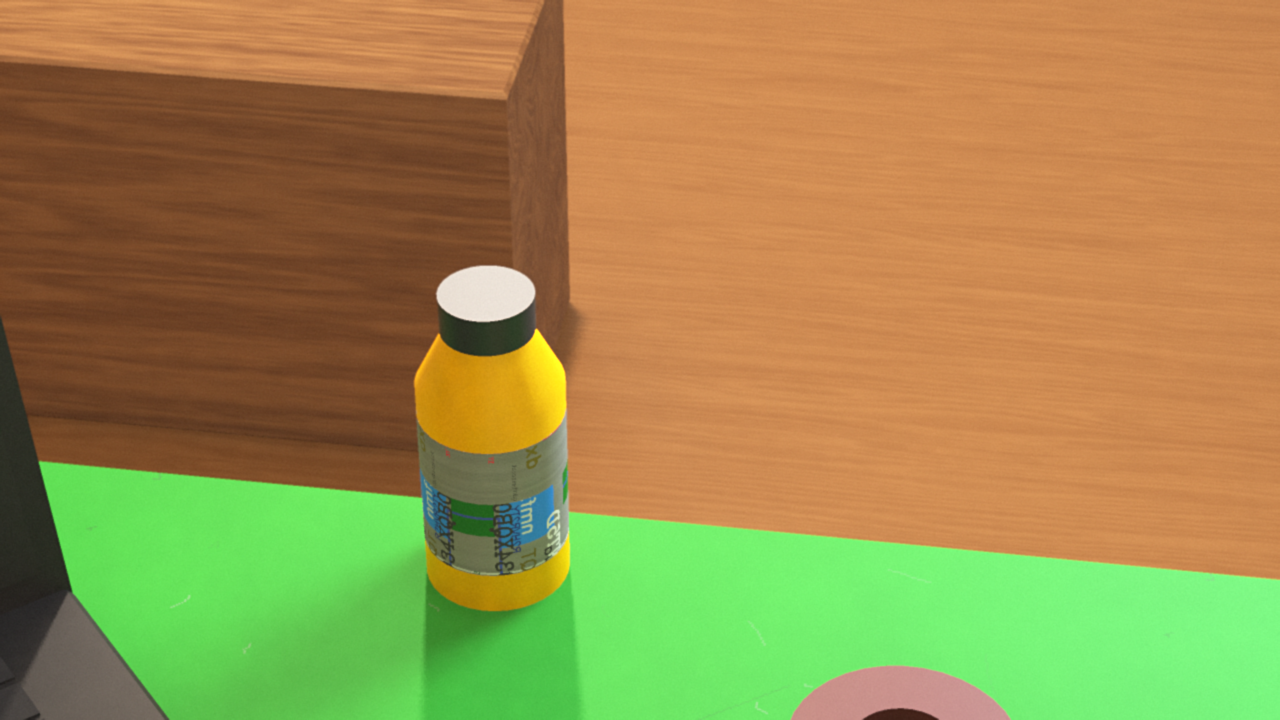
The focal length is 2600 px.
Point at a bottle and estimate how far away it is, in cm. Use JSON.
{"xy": [492, 446], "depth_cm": 79.7}
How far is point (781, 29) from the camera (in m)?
3.001
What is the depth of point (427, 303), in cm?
225.9
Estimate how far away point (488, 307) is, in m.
0.785
